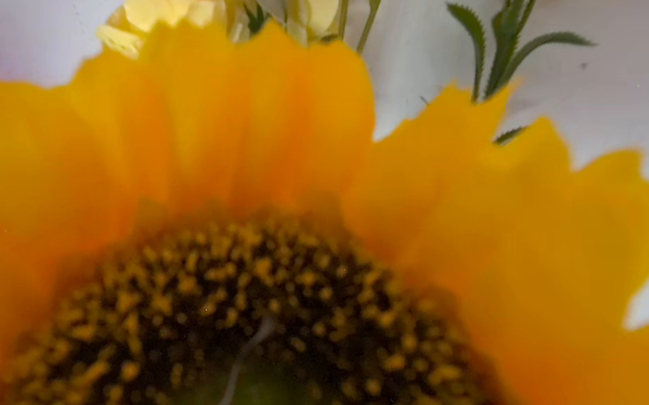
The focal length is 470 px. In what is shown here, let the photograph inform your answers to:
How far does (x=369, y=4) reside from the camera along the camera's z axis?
0.23 meters

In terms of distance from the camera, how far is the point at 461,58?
227mm

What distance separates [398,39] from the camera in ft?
0.76

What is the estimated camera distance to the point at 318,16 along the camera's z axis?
0.21 m

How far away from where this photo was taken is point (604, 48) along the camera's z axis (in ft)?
0.73

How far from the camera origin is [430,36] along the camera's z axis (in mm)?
228

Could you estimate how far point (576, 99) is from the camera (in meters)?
0.22
